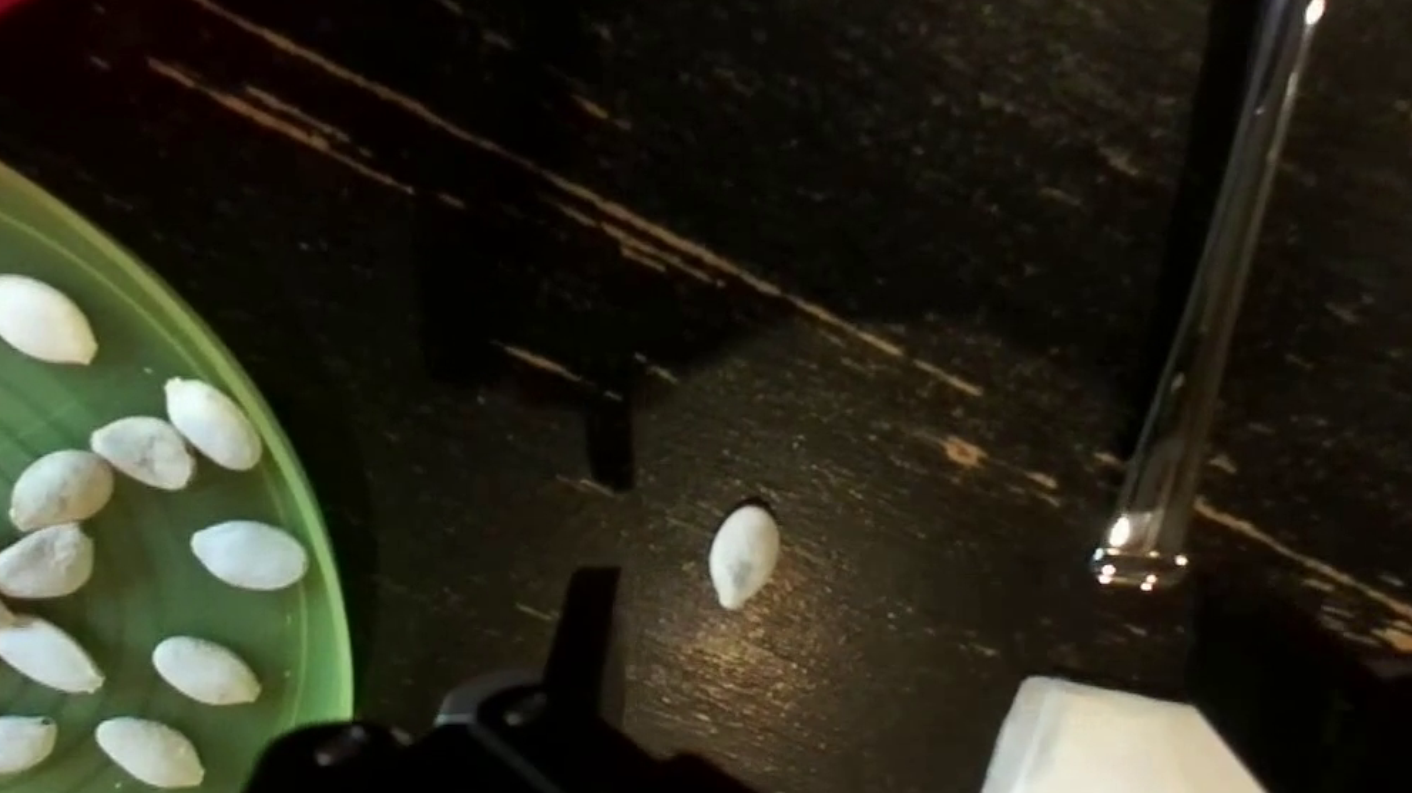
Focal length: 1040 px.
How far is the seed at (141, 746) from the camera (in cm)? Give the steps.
Actual size ≈ 2.1 cm
Endpoints: (99, 726), (202, 777)
Apparent size = √((202 - 99)² + (777 - 726)²) = 115 px
Depth = focal length · actual size / apparent size = 1040 · 2.1 / 115 = 19.0 cm
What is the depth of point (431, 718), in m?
0.209
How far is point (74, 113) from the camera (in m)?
0.171
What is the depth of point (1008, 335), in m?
0.183
